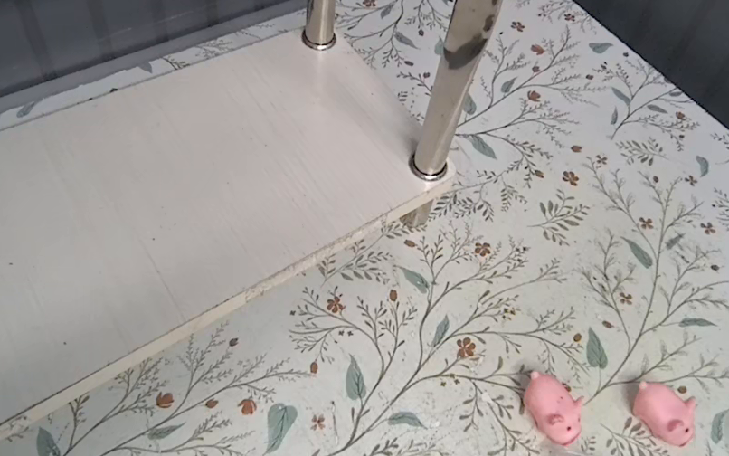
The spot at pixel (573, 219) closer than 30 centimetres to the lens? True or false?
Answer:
false
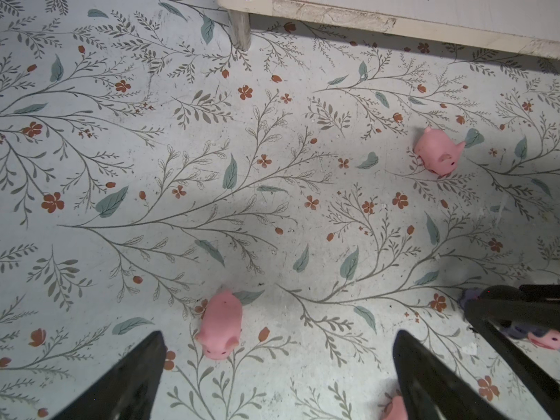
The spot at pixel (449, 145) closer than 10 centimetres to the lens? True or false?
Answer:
false
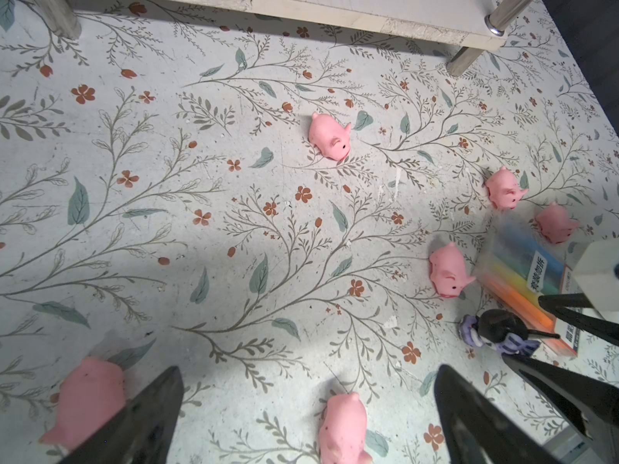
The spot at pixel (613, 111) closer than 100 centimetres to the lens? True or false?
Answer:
true
